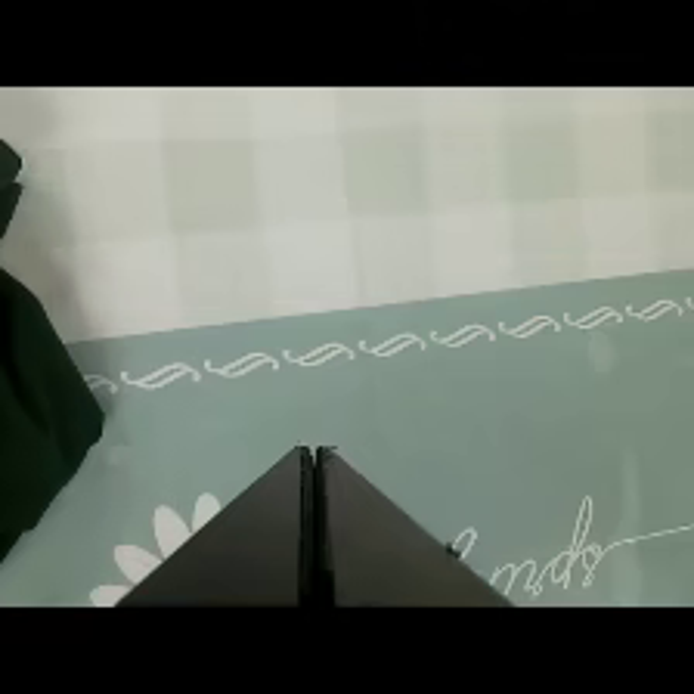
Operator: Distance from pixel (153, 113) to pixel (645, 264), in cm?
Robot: about 24.7 centimetres
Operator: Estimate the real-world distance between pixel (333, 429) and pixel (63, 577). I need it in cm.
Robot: about 12.9 centimetres
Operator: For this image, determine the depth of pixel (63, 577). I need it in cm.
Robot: about 30.7 centimetres
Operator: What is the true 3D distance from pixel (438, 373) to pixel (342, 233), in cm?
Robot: about 7.8 centimetres
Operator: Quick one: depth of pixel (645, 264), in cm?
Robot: about 37.2 centimetres
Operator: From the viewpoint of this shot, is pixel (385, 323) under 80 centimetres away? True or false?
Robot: true
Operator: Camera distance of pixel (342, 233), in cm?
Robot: about 33.1 centimetres
